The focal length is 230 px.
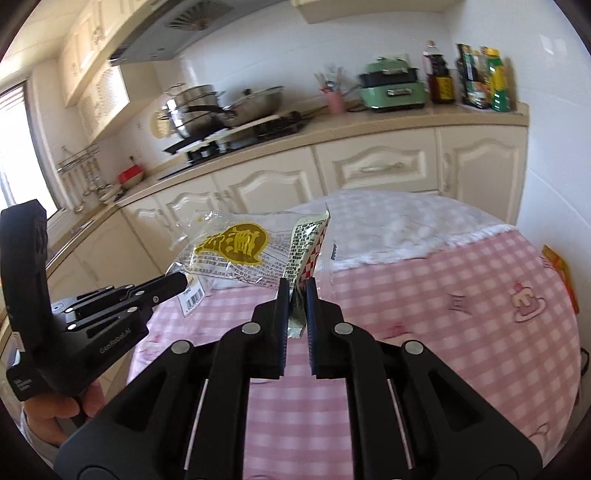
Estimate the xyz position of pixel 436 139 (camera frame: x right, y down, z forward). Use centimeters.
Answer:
(43.3, -27.4, 57.8)

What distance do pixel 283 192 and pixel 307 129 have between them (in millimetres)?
242

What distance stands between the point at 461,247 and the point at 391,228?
107mm

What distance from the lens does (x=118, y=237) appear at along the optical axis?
42.10 inches

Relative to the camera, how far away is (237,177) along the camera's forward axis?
0.81 meters

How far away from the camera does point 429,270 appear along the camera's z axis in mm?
228

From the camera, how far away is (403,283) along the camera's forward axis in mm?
227

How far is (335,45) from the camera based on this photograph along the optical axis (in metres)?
0.89

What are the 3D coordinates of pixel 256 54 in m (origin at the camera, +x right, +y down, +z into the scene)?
(-0.226, -0.965, 0.987)

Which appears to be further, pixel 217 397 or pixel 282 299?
pixel 282 299

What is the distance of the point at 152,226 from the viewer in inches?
43.94

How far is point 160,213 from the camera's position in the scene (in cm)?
103.1

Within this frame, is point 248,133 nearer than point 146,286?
No

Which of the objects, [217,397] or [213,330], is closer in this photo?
[217,397]

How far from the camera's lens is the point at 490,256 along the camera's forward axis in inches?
7.96

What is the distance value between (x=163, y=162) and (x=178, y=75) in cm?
70.4

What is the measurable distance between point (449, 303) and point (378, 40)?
48.76 inches
